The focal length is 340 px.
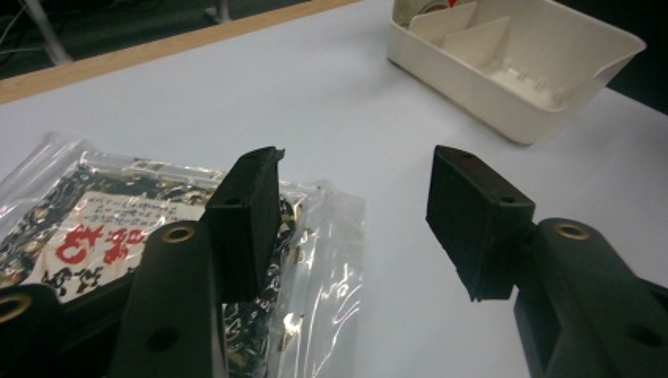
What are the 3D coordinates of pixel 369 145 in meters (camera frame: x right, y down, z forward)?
(0.034, -0.042, 0.331)

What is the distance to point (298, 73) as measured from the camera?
1.311 ft

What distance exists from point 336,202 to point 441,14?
11.41 inches

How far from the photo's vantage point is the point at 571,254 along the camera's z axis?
0.218 ft

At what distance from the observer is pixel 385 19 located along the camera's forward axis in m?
0.527

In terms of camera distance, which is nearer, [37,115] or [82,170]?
[82,170]

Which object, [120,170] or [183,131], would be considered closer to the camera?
[120,170]

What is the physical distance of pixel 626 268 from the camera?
2.46 inches

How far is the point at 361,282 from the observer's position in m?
0.236

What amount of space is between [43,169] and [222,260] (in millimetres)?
260

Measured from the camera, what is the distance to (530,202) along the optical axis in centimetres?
7.8

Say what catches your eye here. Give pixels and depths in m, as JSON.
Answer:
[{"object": "tray", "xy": [511, 54], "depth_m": 0.443}]

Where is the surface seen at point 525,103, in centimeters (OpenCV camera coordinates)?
(18.0, -8.2, 32.1)

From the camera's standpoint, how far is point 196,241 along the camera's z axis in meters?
0.074

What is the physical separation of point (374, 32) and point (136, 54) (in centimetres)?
31.5

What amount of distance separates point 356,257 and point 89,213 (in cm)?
18.7

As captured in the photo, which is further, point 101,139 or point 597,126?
point 597,126

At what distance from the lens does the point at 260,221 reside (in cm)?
8.8
